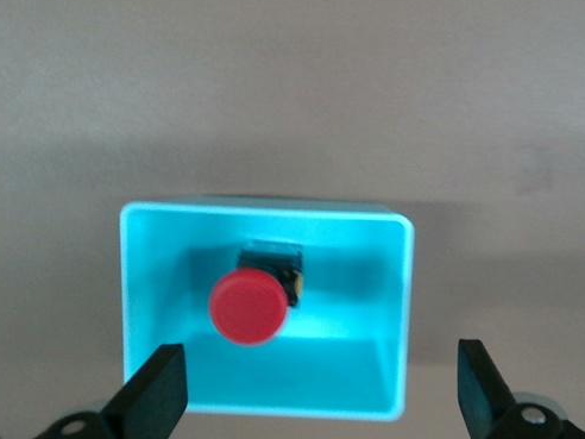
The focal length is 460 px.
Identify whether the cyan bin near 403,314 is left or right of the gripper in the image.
right

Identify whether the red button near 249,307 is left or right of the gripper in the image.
left

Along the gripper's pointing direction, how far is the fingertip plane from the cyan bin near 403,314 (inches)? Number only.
2.6

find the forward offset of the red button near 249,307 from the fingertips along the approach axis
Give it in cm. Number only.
6.9

